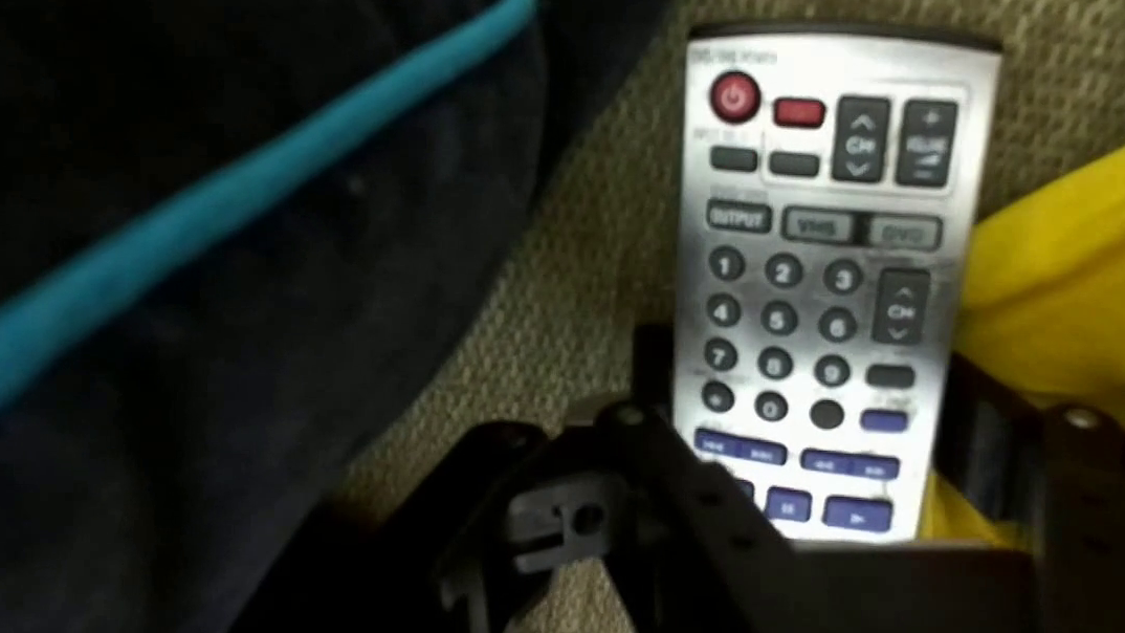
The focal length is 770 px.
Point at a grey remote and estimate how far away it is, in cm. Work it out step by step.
Position in the image: (836, 110)
Edges: (678, 270), (960, 293)
Apparent size = √((960 − 678)² + (293 − 270)²) = 283 px
Actual size ≈ 4.9 cm
Depth = focal length × actual size ÷ apparent size = 770 × 4.9 ÷ 283 = 13.3 cm
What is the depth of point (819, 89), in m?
0.125
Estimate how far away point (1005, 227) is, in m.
0.141
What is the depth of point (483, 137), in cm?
8.5
